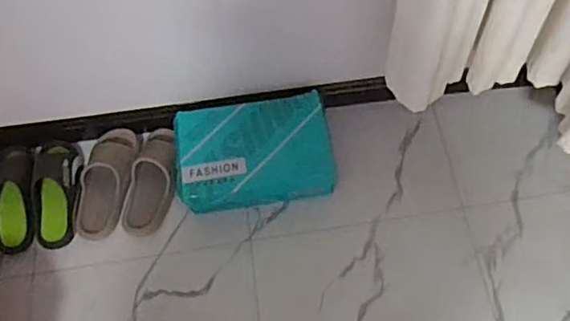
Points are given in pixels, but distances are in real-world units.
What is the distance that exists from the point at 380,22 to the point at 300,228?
49.6 cm

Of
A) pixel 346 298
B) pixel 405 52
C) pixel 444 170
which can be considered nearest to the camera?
pixel 405 52

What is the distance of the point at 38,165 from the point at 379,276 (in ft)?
2.72

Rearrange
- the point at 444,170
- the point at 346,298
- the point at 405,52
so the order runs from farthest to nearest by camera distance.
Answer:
the point at 444,170, the point at 346,298, the point at 405,52

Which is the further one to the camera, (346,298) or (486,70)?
(346,298)

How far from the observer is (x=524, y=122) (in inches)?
56.48

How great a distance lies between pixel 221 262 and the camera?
130.7 cm

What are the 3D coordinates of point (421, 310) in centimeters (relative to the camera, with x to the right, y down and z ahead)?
(28.5, 31.6, 124.4)

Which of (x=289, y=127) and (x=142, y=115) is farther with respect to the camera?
(x=142, y=115)

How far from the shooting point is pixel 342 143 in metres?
1.43

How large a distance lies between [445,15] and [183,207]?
0.73 m

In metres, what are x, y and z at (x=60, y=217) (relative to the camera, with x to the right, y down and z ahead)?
(-0.508, 0.128, 1.342)

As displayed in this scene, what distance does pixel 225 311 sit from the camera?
1.26 meters

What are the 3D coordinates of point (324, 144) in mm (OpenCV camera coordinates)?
(91, -38, 1353)

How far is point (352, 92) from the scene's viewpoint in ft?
4.75

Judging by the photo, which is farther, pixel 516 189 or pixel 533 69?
pixel 516 189

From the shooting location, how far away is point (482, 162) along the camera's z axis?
1.39m

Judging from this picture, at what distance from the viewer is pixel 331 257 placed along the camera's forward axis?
1.31m

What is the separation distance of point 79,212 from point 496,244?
0.94 meters

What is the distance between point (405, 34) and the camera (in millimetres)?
1038

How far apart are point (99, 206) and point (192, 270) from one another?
26.3 cm

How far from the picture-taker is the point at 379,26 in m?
1.33

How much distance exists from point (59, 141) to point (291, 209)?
1.919ft
